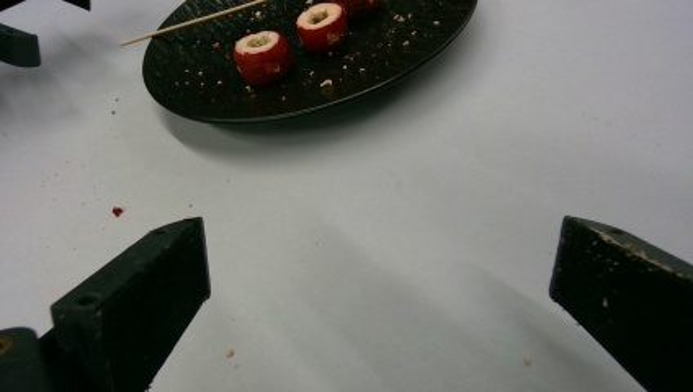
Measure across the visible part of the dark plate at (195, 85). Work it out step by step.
Real size ≈ 17.9 cm
Edges: (145, 85), (466, 21)
Apparent size = √((466 - 145)² + (85 - 21)²) = 327 px
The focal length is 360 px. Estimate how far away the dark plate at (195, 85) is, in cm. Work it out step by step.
Depth = focal length · real size / apparent size = 360 · 17.9 / 327 = 19.7 cm
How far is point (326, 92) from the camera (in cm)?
17.3
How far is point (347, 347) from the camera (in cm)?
11.8
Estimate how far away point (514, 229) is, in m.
0.13
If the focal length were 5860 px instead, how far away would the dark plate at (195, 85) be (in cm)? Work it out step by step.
Depth = focal length · real size / apparent size = 5860 · 17.9 / 327 = 320.8 cm
